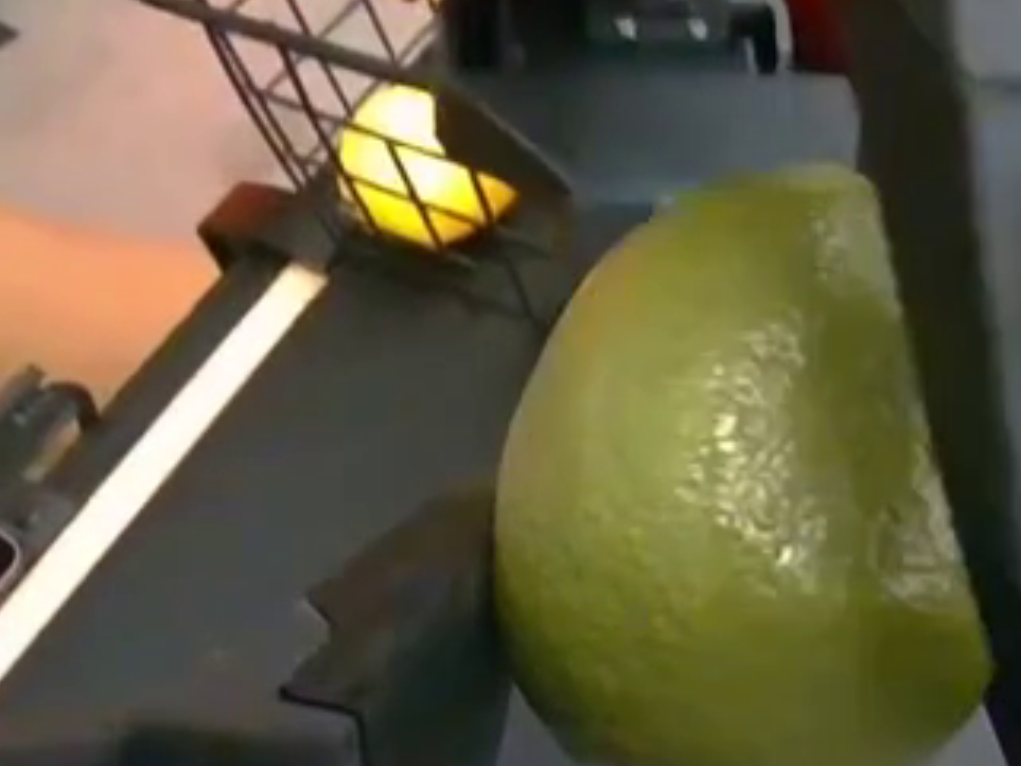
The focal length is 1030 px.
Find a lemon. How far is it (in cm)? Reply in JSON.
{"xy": [434, 214], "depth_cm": 35.2}
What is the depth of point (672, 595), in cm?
7.7
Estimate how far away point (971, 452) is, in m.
0.060
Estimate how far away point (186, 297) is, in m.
0.653
